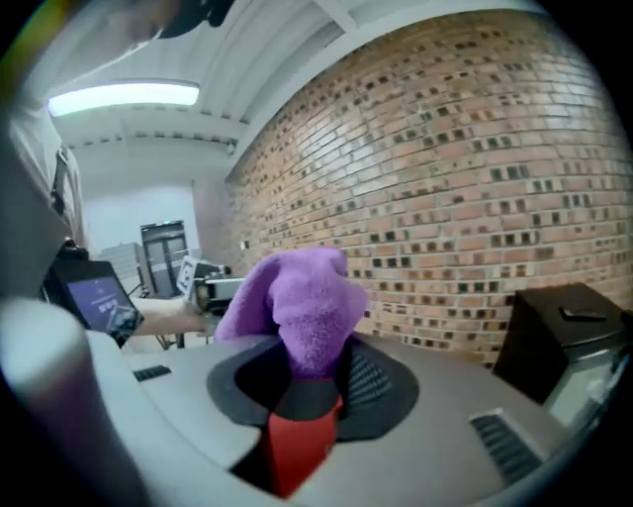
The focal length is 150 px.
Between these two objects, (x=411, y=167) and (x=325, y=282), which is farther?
(x=411, y=167)

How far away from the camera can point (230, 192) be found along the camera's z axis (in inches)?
74.23

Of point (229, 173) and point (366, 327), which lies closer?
point (366, 327)

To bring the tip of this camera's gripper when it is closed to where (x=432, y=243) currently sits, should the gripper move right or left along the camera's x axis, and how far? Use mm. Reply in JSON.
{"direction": "right", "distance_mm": 500}

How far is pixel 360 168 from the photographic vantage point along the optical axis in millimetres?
673

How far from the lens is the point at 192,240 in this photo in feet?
13.95

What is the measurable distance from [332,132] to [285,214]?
663 millimetres

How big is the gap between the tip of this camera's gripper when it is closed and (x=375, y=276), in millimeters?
710

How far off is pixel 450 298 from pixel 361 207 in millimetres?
596

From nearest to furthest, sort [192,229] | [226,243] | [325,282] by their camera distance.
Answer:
1. [325,282]
2. [226,243]
3. [192,229]

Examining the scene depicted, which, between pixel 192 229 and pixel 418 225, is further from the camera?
pixel 192 229

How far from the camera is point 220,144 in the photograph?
1604mm

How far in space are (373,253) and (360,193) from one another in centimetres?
31.2

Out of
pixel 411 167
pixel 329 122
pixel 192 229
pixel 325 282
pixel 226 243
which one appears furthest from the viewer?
pixel 192 229

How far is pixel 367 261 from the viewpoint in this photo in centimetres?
75.3

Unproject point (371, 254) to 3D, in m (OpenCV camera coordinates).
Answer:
(0.289, 0.016, 0.731)

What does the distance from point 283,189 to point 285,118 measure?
0.60 metres

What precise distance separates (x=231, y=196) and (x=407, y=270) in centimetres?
220.9

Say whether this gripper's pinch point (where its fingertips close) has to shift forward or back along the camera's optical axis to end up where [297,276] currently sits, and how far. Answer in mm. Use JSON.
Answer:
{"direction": "back", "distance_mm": 19}

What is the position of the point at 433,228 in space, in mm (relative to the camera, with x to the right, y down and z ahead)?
(490, -97, 515)

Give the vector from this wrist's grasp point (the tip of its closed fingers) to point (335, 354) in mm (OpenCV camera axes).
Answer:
(19, 8, -30)

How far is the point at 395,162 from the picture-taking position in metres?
0.56

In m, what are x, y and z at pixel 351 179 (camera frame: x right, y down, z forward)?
(0.192, -0.376, 0.720)

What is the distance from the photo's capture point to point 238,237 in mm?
1900

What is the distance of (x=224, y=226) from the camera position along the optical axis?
91.65 inches

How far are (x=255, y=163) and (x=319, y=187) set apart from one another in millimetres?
928

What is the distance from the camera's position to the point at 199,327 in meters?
0.22
